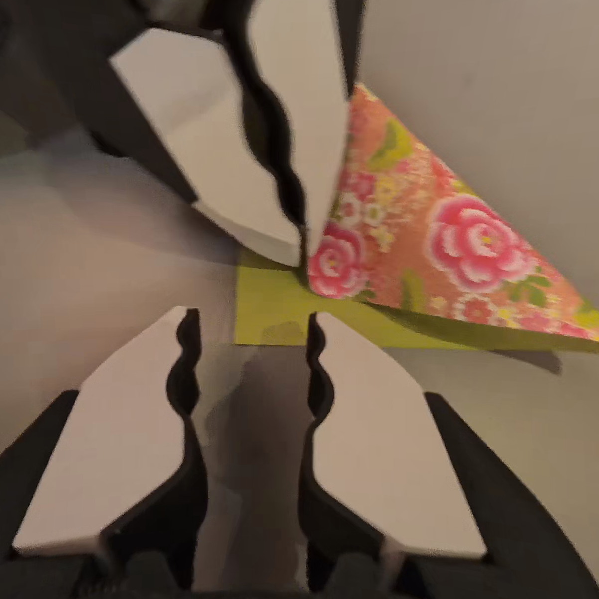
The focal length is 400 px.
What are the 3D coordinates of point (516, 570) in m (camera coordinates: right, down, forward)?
(0.031, 0.040, 0.058)

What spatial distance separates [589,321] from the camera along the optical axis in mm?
130

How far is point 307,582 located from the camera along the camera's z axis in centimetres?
13.6

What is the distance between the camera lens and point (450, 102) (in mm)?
198

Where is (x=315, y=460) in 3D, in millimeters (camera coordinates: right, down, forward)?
(3, 31, 73)

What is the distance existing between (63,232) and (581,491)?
9.14 inches

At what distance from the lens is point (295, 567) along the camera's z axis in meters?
0.138

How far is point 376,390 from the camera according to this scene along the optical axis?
9.3cm

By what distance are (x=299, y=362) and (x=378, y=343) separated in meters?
0.033

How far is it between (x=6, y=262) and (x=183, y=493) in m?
0.161

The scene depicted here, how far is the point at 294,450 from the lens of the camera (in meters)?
0.151

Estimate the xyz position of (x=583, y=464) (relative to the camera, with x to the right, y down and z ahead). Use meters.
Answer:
(0.103, 0.062, 0.153)

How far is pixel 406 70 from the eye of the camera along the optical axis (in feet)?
0.664

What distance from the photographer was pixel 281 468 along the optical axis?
14.8cm

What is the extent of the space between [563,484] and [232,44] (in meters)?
0.182

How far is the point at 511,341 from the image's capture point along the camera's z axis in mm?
153

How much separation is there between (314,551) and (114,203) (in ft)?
0.550
